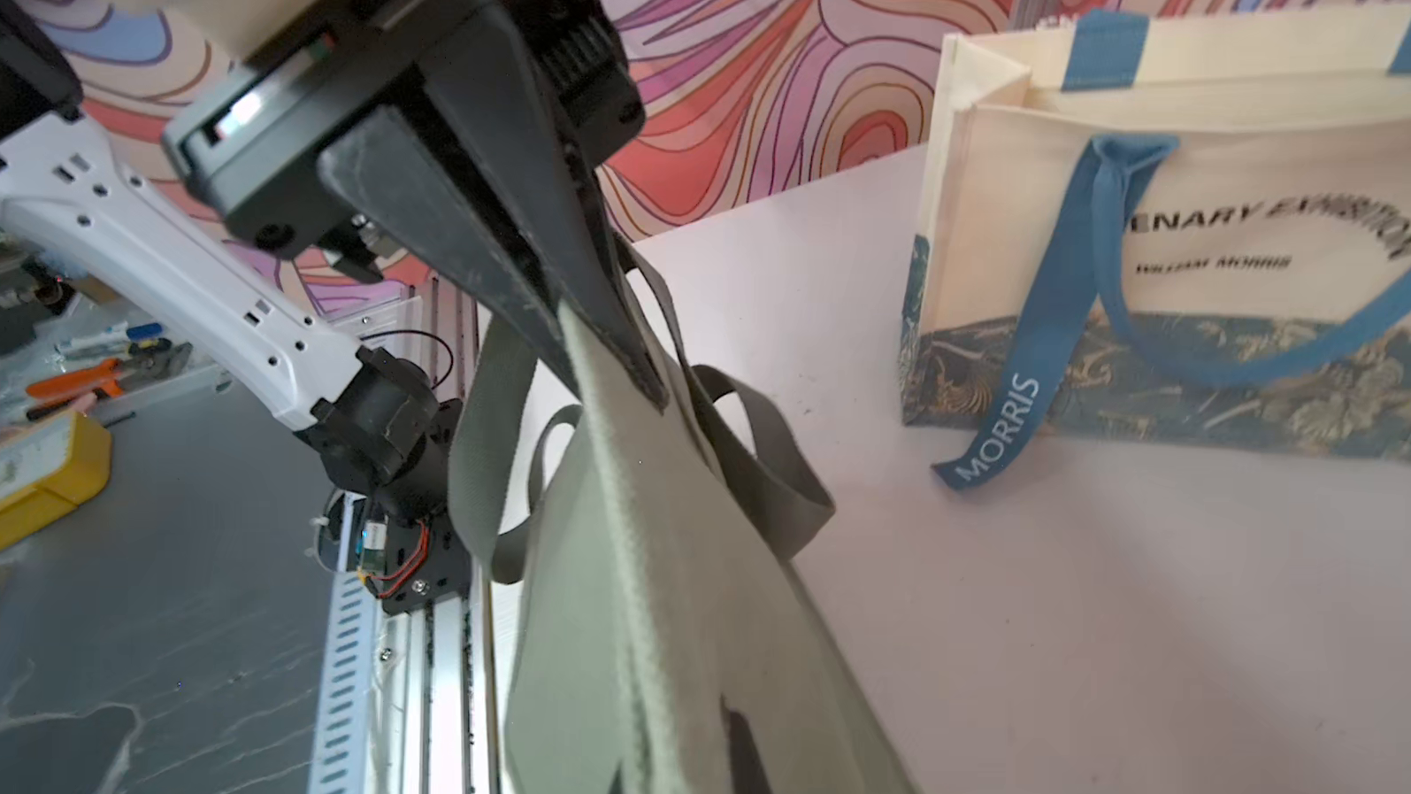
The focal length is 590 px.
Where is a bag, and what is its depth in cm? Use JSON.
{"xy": [1298, 181], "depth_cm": 32.0}
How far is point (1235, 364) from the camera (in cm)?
38.0
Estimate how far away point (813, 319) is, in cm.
59.6
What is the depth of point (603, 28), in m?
0.164
